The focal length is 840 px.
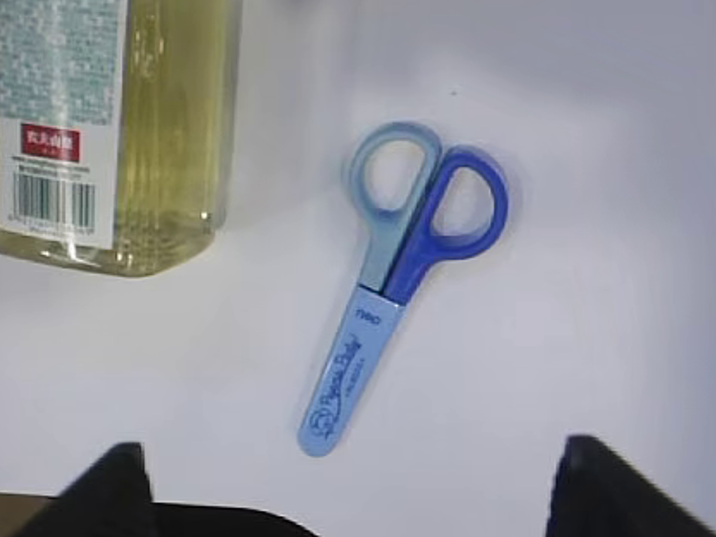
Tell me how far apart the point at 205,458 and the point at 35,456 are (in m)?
0.075

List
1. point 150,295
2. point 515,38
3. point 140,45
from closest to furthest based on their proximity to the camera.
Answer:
point 140,45, point 515,38, point 150,295

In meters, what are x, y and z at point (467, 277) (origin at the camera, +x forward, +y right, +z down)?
(0.281, 0.036, 0.003)

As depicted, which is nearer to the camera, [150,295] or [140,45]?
[140,45]

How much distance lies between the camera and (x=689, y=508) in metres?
0.282

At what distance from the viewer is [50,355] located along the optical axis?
329mm

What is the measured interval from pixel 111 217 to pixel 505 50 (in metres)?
0.128

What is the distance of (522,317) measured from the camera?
280 mm

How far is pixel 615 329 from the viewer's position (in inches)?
10.77

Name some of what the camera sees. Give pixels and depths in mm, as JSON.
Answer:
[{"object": "blue scissors", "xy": [396, 274], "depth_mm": 279}]

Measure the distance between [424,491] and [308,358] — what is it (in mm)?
64

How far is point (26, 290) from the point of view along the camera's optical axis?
12.78 inches

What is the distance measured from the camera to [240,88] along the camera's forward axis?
0.286 meters

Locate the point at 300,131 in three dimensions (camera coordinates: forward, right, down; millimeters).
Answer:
(284, -19, -46)

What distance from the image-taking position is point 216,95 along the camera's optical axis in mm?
271

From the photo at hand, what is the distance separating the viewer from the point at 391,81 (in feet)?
0.893

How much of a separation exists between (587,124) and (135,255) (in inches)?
5.58

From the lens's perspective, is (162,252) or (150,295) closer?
(162,252)
